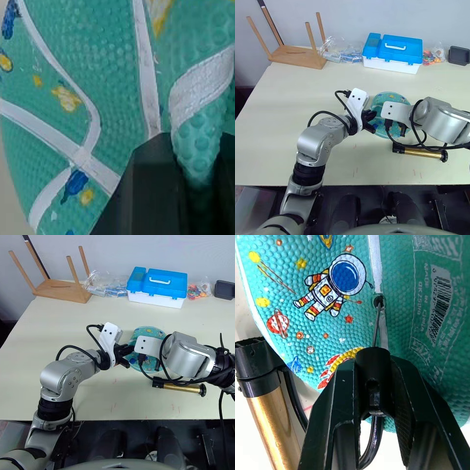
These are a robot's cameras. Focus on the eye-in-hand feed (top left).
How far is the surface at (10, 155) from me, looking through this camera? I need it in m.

0.144 metres

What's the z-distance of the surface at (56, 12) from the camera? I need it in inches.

4.4 inches

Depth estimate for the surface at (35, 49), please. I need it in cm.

12.3 centimetres

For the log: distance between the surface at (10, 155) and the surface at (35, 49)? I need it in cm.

3.8 centimetres

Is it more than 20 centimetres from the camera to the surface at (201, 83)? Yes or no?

no

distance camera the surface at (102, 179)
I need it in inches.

4.6 inches

